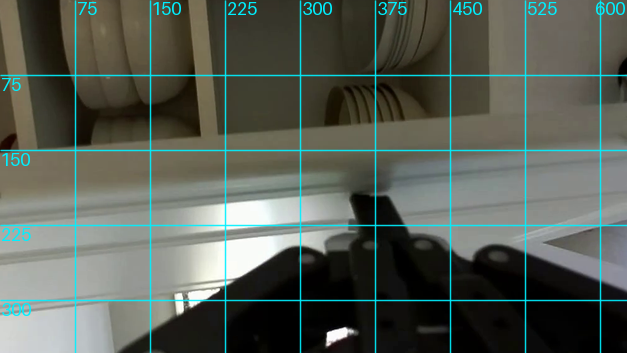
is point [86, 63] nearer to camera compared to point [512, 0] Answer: yes
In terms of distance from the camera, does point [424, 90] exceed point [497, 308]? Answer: yes
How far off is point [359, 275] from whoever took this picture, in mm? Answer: 108
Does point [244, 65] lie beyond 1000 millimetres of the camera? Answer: no
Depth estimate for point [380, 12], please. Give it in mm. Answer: 581
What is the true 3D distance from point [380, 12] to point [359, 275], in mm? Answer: 531
